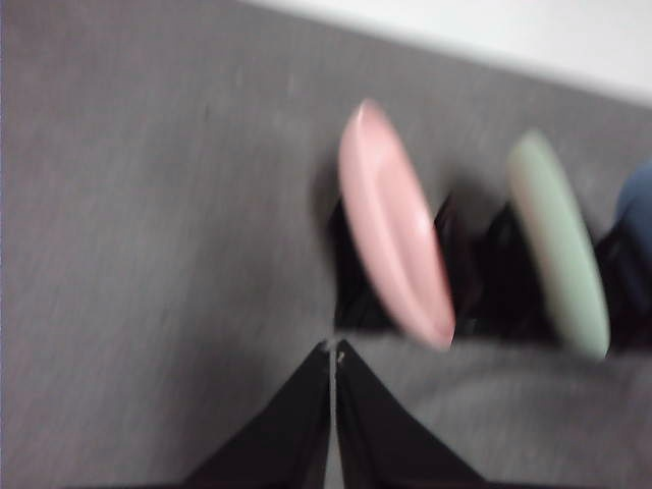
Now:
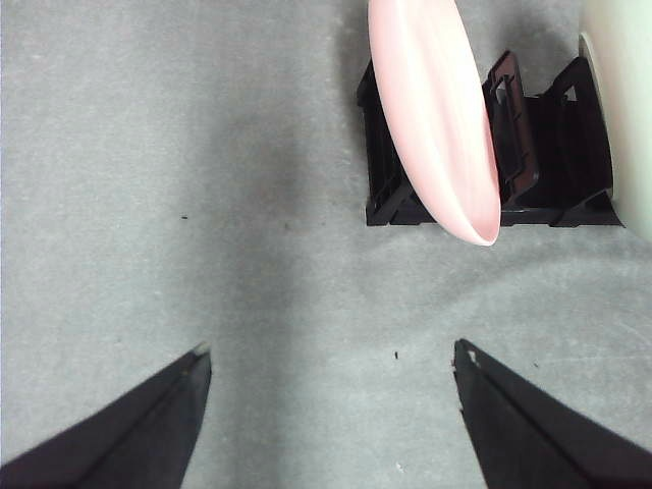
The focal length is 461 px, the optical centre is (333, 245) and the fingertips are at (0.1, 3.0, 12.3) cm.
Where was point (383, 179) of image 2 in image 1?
[350, 287]
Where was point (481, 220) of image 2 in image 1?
[437, 322]
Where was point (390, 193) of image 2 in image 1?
[355, 299]
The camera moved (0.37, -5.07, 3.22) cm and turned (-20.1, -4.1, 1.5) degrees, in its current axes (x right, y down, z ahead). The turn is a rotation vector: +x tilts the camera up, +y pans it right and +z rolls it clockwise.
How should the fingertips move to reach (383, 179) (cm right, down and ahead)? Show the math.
Match in image 1: (350, 287)
Lens distortion: small
With the camera's turn undone = (350, 287) rotated by (20.1, 4.1, -1.5) degrees = (384, 121)
Disparity in y = 121 - 179 = -58 px
Pixels from centre = 121 - 245 = -124 px
Depth = (focal length * move down - pixels from centre * move ahead) / disparity = (461 * (-5.07) - (-124) * 3.22) / (-58) = (-2337.27 - (-399.28)) / (-58) = -1937.99 / (-58) = 33.4 cm
Right of the camera = (x - centre x) * depth / focal length = (383 - 333) * 33.4 / 461 = 3.6 cm
Down from the camera = (y - centre y) * depth / focal length = (179 - 245) * 33.4 / 461 = -4.8 cm
From the fingertips = (right, down, depth) - fingertips = (3.6, -4.8, 33.4) - (0.1, 3.0, 12.3) = (3.5, -7.8, 21.1) cm
Would the fingertips close on that exact spot? no
